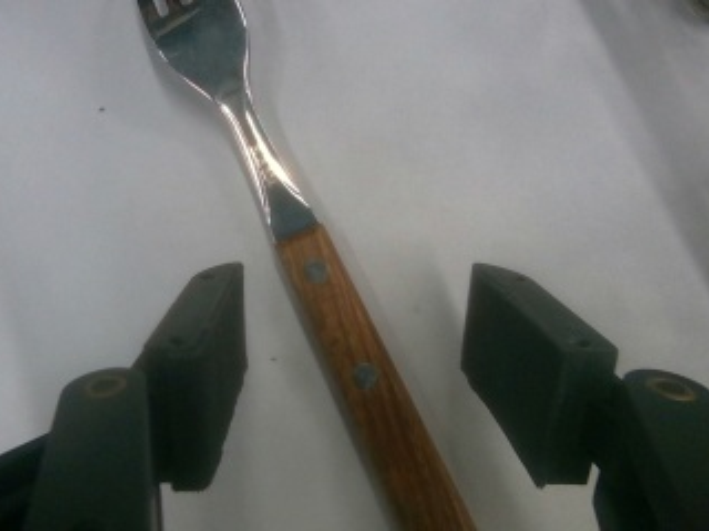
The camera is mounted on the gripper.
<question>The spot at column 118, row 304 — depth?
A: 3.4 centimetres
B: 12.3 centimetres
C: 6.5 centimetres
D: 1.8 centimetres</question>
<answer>B: 12.3 centimetres</answer>
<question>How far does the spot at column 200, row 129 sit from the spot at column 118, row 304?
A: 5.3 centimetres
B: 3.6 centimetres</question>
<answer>A: 5.3 centimetres</answer>
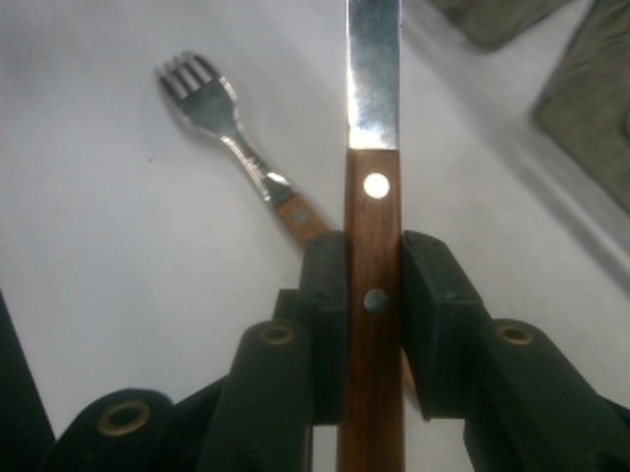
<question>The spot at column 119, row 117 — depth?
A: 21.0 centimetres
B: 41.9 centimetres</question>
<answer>A: 21.0 centimetres</answer>
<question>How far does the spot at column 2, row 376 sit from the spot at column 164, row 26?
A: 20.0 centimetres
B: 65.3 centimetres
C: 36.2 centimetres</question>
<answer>A: 20.0 centimetres</answer>
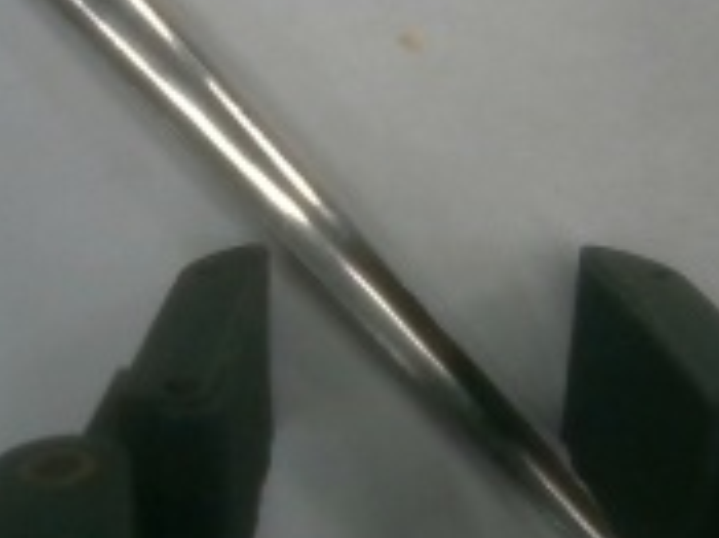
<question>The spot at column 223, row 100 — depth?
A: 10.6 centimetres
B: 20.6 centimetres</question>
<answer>A: 10.6 centimetres</answer>
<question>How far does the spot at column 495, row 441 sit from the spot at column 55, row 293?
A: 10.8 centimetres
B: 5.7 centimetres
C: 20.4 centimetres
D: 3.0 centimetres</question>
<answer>B: 5.7 centimetres</answer>
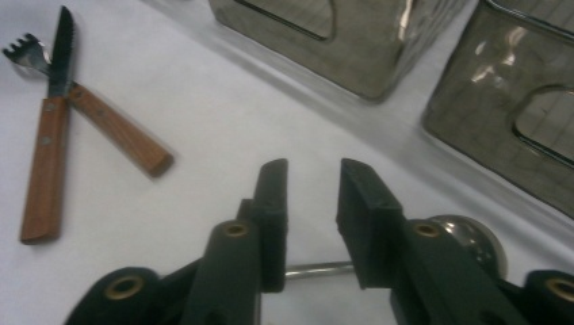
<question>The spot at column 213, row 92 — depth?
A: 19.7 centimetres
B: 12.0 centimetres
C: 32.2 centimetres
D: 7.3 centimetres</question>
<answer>A: 19.7 centimetres</answer>
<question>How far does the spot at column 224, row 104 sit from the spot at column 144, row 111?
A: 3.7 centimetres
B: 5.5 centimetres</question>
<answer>B: 5.5 centimetres</answer>
